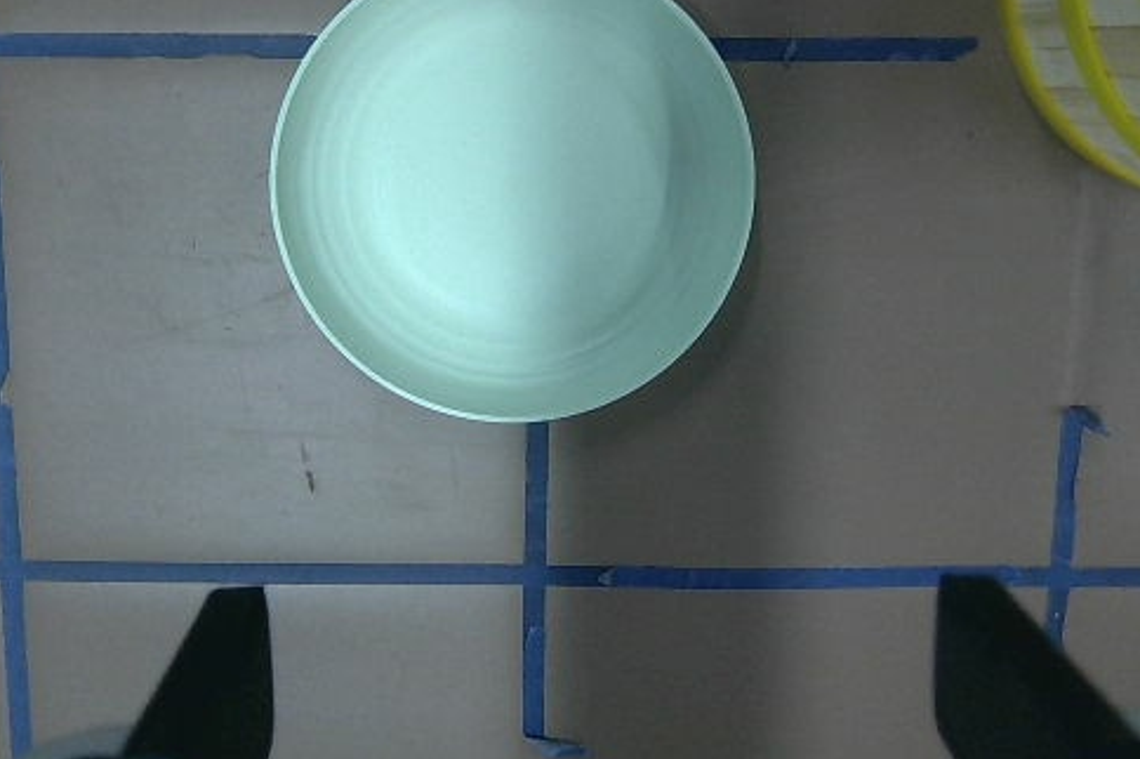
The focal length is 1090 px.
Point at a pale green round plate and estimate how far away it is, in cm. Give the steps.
Location: (512, 180)
Opposite edges: (272, 181), (754, 181)
Apparent size = 754 − 272 = 482 px
Physical size ≈ 19.9 cm
Distance from the camera = focal length × physical size ÷ apparent size = 1090 × 19.9 ÷ 482 = 45.0 cm
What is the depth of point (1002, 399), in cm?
49.1
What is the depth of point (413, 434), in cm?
49.6
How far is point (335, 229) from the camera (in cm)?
46.7
